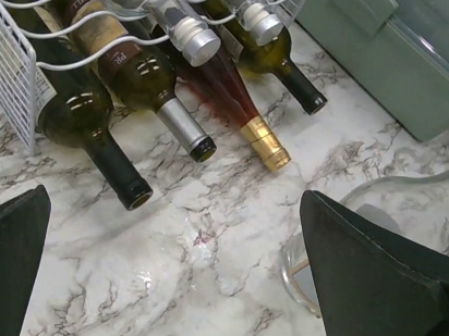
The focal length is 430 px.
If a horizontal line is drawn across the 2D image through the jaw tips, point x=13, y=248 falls below it.
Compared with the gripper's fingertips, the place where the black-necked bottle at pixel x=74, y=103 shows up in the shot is higher.
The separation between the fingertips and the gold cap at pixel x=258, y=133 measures 349 millimetres.
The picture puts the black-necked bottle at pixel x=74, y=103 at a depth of 386 millimetres.
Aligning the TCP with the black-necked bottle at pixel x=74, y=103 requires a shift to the left.
